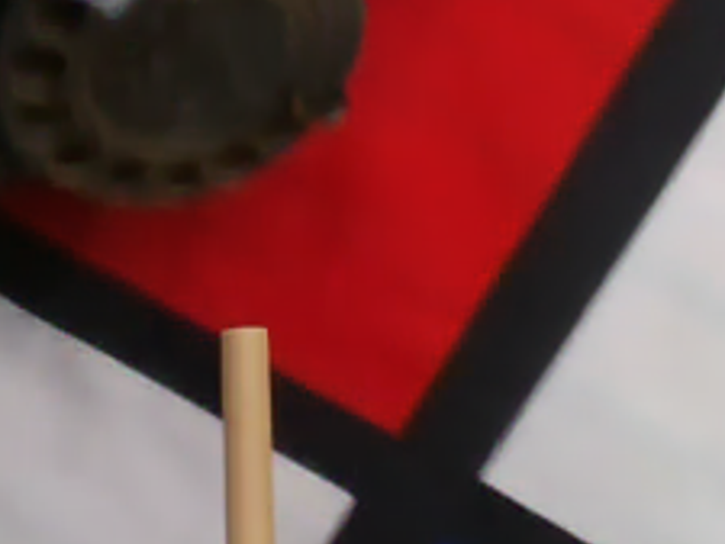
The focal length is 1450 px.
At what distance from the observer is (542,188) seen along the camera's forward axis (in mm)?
398

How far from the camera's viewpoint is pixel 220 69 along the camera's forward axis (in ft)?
1.018

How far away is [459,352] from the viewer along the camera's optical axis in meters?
0.404

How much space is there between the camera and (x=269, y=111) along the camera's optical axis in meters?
0.324

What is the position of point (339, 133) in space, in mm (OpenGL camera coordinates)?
(-6, 38, -394)

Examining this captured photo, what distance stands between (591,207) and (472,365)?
2.13 inches

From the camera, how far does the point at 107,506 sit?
0.405m

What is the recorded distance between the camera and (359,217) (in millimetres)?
397

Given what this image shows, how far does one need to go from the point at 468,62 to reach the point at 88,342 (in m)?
0.129

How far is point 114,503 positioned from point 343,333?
3.16 inches

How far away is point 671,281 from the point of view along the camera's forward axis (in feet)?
1.323

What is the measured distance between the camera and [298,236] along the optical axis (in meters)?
0.397

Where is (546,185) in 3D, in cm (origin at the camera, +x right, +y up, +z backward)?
(5.0, 2.4, -39.8)

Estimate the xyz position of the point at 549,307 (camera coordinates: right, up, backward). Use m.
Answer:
(0.051, -0.010, -0.403)

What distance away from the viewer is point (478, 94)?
0.394 m

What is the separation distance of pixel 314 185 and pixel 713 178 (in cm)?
10.8

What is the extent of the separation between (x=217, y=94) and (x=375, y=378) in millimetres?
117

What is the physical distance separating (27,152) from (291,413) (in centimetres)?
12.8
